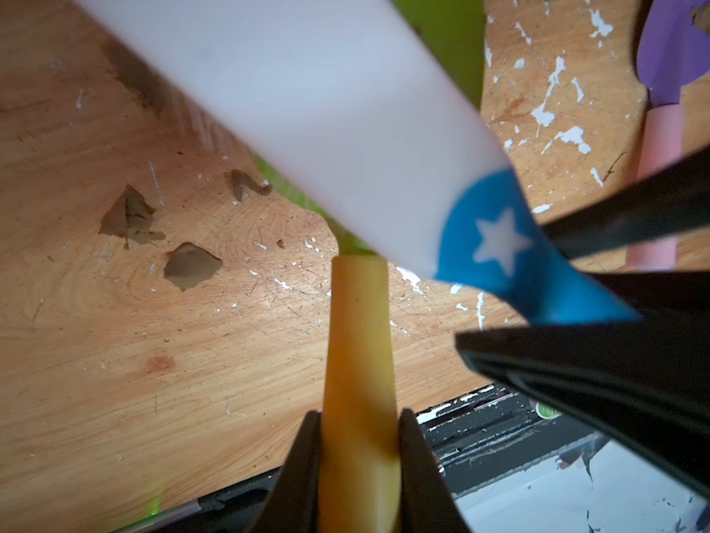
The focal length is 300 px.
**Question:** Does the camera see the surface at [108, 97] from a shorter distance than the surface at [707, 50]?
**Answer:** yes

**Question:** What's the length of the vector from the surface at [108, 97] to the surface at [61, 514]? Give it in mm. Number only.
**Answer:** 262

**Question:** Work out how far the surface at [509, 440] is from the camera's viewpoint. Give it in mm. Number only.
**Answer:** 298

